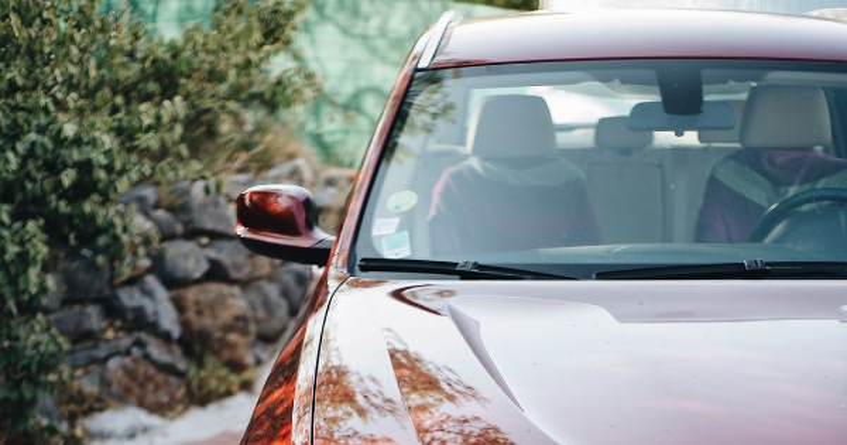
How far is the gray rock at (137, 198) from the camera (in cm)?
683.2
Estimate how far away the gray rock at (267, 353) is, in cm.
750.0
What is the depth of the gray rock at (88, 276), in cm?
611.7
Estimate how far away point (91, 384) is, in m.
6.125
